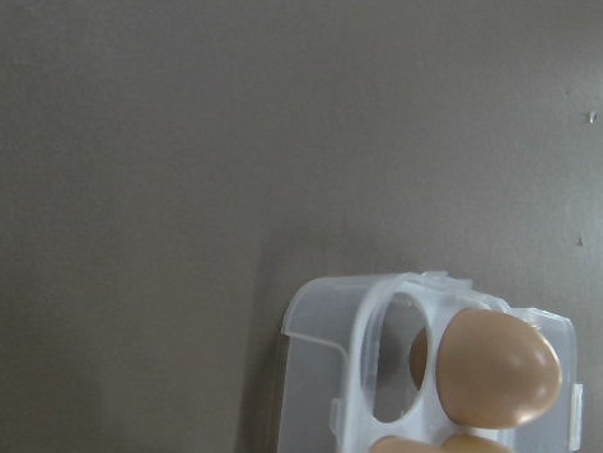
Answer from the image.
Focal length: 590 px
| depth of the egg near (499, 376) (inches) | 7.7 |
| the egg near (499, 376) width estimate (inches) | 1.6 |
